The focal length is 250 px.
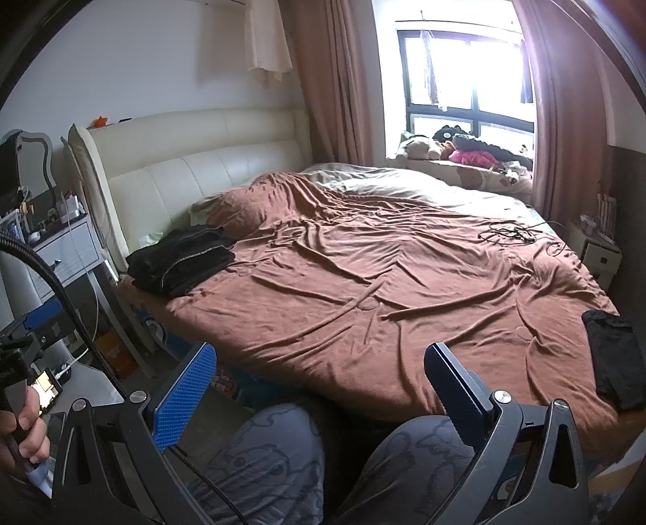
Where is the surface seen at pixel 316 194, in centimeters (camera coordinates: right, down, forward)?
(-1.3, -40.6, 124.9)

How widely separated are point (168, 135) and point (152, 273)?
84.1 cm

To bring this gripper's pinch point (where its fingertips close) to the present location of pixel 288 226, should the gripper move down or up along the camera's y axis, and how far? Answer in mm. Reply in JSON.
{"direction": "up", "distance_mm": 226}

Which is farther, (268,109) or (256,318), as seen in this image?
(268,109)

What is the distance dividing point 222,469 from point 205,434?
56.6 cm

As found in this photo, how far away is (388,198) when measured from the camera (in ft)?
3.919

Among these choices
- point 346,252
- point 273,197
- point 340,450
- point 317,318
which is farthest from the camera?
point 273,197

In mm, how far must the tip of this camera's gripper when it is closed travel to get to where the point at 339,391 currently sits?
291

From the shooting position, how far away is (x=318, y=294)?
2.017 feet

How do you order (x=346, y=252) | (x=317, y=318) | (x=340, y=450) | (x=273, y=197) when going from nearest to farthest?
(x=340, y=450), (x=317, y=318), (x=346, y=252), (x=273, y=197)

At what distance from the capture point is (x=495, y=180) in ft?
4.531

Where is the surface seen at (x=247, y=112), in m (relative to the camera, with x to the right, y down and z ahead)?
(-0.458, -1.033, 1.339)

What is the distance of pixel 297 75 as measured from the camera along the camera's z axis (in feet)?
5.308

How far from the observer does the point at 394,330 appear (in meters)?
0.482

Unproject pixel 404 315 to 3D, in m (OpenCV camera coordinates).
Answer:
(0.183, 0.088, 0.519)

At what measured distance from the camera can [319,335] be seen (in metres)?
0.492

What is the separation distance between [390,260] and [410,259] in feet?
0.205

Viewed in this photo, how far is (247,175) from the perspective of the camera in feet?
4.565

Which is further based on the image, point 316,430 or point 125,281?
point 125,281

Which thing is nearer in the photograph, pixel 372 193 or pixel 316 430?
pixel 316 430

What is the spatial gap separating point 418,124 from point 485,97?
81.5 centimetres

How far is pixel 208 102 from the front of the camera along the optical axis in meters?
1.103

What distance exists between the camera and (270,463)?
271 mm

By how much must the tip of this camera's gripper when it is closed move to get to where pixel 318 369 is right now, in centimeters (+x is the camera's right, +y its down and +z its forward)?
(-0.3, 12.6, 28.3)

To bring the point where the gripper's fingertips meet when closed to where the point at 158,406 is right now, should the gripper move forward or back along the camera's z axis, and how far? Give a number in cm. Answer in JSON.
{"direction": "back", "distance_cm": 6.4}

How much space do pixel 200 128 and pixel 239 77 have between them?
0.530m

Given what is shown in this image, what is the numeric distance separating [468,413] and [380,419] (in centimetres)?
33.3
